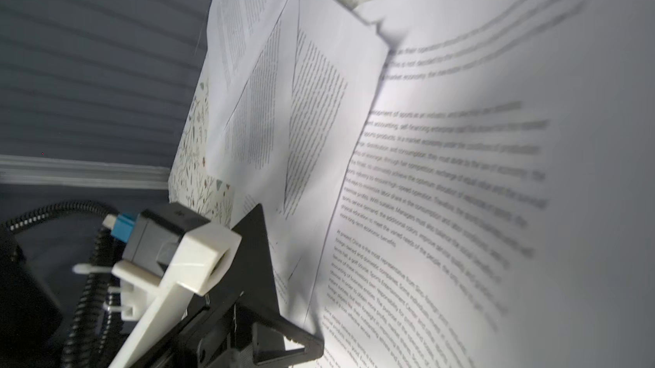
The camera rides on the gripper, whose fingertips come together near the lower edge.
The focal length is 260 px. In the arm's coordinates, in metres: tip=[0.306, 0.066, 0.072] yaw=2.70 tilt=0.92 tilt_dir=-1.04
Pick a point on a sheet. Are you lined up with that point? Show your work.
Sheet: pixel (543, 186)
Spot straight below the gripper: (444, 317)
Offset right in the picture ≈ 0.045 m
Offset up in the picture ≈ 0.061 m
Picture right, in the arm's axes = (cos(yaw), sin(yaw)) = (cos(2.70), sin(2.70)) = (-0.904, 0.427)
Picture up, in the arm's axes = (-sin(yaw), cos(yaw)) = (-0.427, -0.904)
Move = offset right * picture right + offset up * picture up = 0.045 * (-0.904, 0.427) + 0.061 * (-0.427, -0.904) = (-0.067, -0.036) m
New position = tip + move = (0.306, 0.066) + (-0.067, -0.036) = (0.239, 0.030) m
Length of the move = sqrt((-0.067)^2 + (-0.036)^2) = 0.076 m
Lined up (within 0.02 m)? 0.076 >= 0.02, so no
